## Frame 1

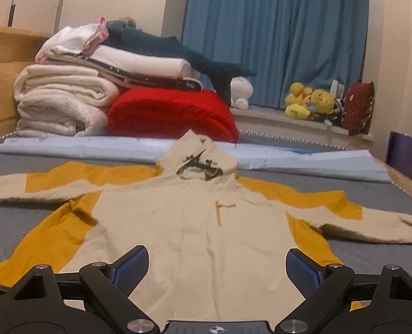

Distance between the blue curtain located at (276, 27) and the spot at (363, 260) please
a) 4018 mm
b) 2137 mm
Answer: b)
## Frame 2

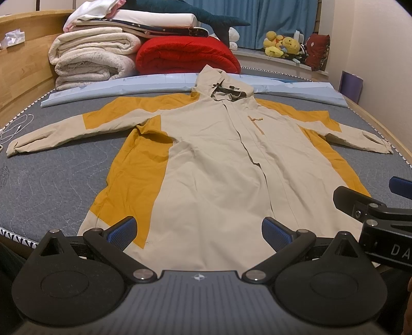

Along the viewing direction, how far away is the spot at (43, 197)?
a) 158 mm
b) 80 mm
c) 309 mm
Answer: c)
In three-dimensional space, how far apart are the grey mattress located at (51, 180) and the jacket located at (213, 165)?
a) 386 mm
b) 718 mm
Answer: a)
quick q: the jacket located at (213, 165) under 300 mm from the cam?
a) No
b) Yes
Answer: a)
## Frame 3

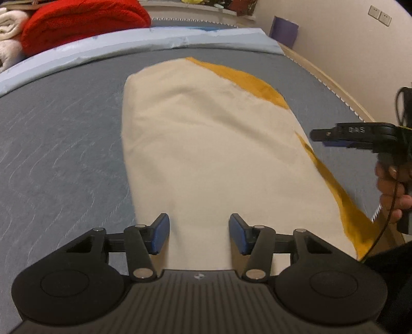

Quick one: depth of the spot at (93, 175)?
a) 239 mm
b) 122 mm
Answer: a)
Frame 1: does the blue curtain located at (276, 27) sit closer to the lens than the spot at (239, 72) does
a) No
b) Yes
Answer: a)
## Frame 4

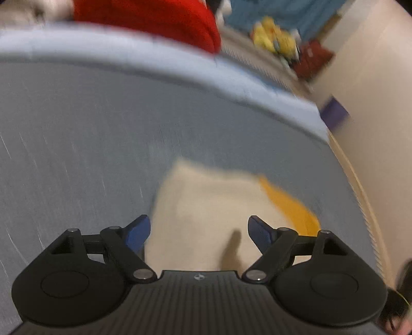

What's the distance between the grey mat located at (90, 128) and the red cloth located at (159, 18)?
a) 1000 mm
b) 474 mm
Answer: b)
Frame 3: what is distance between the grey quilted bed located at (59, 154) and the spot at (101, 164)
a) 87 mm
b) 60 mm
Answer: a)
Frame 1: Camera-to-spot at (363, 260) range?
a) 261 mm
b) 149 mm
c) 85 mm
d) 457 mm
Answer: d)
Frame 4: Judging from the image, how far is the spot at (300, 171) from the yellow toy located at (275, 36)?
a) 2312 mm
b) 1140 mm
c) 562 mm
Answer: b)
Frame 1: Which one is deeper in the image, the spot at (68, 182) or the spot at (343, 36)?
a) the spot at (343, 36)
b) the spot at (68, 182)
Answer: a)
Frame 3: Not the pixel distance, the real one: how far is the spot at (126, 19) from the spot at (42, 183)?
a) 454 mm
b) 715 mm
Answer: b)
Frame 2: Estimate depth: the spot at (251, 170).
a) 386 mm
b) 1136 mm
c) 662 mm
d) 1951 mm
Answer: a)
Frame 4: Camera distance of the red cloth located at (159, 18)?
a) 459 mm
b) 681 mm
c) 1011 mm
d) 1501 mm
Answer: a)
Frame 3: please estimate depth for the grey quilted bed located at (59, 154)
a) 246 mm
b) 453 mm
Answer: a)
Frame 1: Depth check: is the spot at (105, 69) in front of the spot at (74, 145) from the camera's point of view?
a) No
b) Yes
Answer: a)
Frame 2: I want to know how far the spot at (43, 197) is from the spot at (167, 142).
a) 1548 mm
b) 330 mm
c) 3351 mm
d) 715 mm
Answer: b)
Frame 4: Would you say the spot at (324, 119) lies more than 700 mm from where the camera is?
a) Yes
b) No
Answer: a)
